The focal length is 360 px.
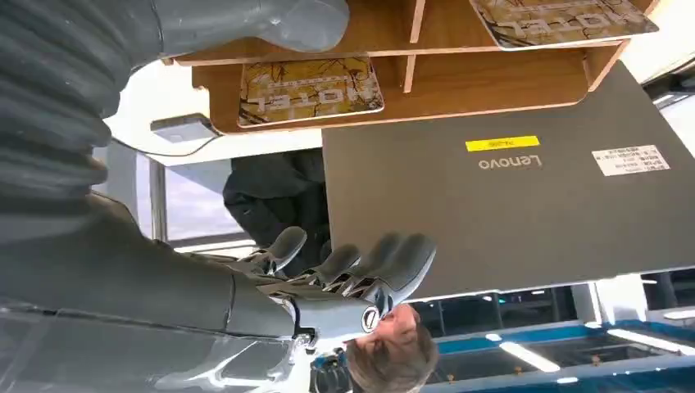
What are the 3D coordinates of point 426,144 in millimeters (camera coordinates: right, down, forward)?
(77, -53, 347)

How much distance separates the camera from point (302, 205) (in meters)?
0.887

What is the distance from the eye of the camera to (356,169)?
33.5 centimetres

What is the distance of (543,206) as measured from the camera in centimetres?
30.9

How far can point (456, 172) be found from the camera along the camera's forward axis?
330 millimetres

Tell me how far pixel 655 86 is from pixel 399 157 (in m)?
0.396

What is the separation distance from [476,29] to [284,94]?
8.2cm

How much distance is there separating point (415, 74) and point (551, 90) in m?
0.068

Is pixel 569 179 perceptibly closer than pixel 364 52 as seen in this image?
No

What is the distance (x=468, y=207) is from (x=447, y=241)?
39 millimetres

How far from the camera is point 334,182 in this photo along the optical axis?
1.078 feet

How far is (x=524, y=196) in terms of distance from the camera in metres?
0.314

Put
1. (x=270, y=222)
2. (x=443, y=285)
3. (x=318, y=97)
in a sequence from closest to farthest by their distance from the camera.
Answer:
(x=318, y=97) → (x=443, y=285) → (x=270, y=222)

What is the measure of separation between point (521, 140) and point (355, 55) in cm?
26.1

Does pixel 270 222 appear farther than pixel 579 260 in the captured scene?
Yes

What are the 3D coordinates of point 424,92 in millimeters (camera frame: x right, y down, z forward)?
(37, -51, 171)

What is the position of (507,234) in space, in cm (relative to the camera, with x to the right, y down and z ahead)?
(13.5, 3.0, 29.8)

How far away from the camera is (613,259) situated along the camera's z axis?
284 mm

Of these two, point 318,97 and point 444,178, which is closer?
point 318,97

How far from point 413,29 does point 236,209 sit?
815 millimetres

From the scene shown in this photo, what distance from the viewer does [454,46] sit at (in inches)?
5.56

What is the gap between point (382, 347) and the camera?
27.02 inches

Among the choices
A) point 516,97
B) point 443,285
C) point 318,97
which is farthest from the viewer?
point 443,285
